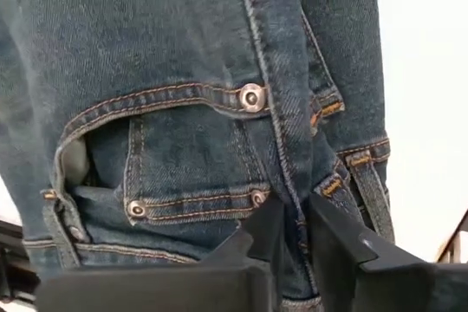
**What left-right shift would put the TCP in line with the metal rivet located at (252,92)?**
16mm to the left

